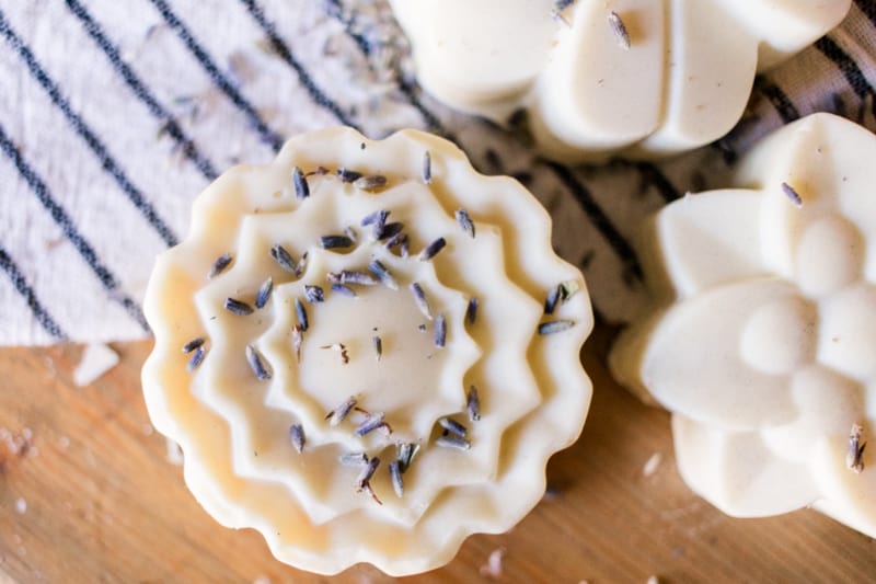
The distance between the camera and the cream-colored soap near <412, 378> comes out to 9.6 inches.
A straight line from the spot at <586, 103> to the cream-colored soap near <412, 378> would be 2.0 inches long.
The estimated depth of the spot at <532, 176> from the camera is 10.8 inches.
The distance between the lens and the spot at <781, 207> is 9.9 inches.
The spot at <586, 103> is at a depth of 9.8 inches.
